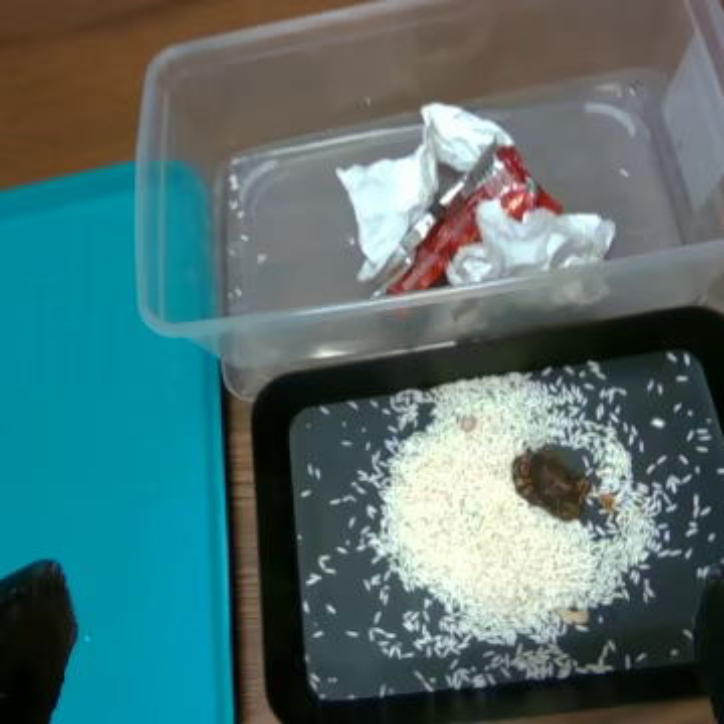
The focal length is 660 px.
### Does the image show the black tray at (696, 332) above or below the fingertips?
Above.

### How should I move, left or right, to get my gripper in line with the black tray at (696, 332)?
Right.

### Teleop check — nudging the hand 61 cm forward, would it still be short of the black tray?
No.

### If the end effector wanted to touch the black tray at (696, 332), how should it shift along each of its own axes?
Right by 17.6 cm, down by 6.7 cm and forward by 26.7 cm.

